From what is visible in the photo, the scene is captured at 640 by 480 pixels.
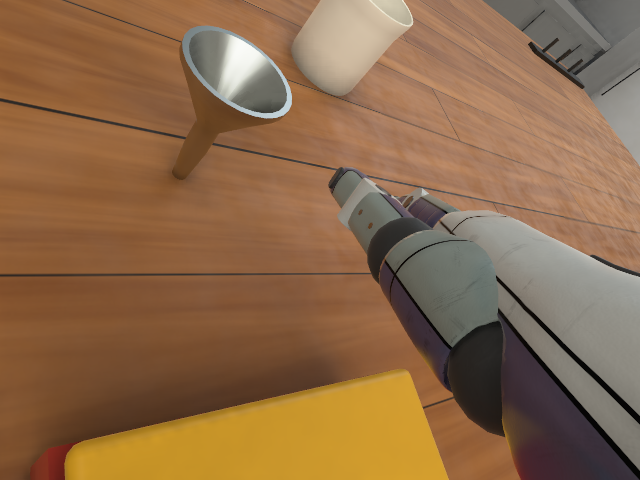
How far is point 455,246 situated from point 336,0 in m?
0.470

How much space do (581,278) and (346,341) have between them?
0.967 ft

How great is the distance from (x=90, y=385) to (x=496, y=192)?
2.227ft

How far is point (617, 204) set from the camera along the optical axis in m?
1.262

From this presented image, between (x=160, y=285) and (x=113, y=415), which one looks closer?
(x=113, y=415)

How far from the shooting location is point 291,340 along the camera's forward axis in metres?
0.322

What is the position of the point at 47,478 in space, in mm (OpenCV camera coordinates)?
(-104, 91, 160)

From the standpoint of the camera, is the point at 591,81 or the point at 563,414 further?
the point at 591,81

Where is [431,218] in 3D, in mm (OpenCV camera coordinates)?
(37, -7, 140)

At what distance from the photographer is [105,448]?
0.155 m

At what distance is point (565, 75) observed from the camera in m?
1.993

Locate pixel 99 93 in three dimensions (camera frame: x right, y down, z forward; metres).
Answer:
(-0.174, -0.116, 0.332)

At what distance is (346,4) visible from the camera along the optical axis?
472 mm

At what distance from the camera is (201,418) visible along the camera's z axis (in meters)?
0.182

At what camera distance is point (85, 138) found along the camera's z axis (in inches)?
11.98

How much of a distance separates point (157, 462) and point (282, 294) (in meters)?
0.184

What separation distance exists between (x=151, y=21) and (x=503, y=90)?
0.994 m

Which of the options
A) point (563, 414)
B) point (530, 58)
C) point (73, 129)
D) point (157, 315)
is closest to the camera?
point (563, 414)

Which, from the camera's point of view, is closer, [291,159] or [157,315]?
[157,315]

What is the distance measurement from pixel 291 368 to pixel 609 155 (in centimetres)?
178.8

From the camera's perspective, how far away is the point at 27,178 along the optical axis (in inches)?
10.45

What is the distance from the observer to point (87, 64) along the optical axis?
339mm

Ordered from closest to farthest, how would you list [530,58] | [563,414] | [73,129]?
[563,414] → [73,129] → [530,58]
